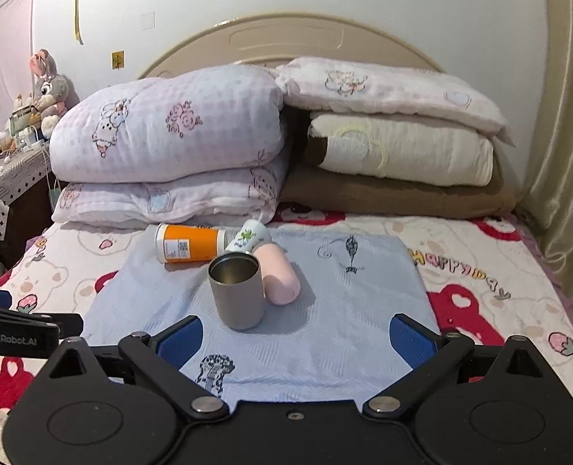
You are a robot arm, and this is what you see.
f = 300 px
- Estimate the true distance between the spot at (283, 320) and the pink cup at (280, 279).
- ~7 cm
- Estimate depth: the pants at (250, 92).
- I can't see the pants here.
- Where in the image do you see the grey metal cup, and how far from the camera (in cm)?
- (237, 291), 40 cm
